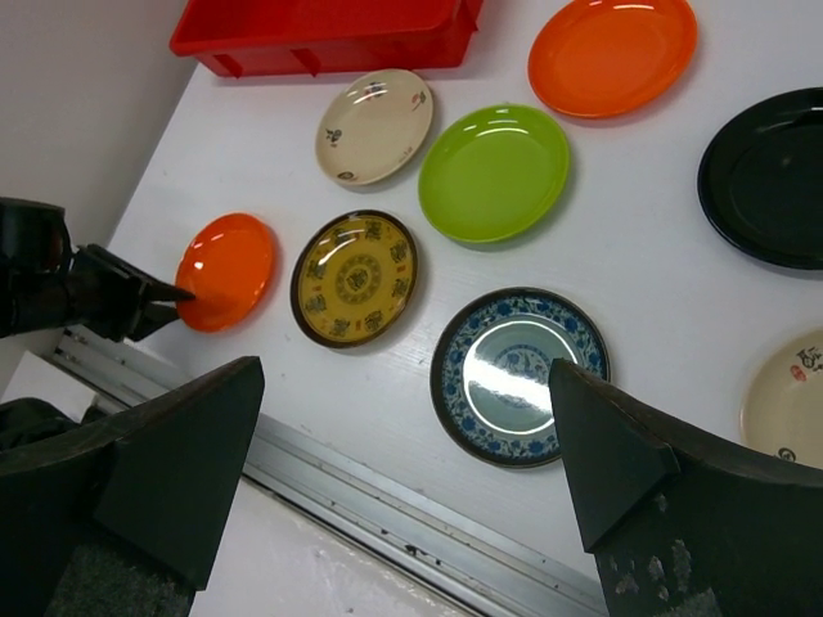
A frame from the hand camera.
To fix the centring error on the black plate located at 761,166, should the camera be rotated right or left? right
If the left half of the photo were blacked out, could you still see the black plate located at 761,166? yes
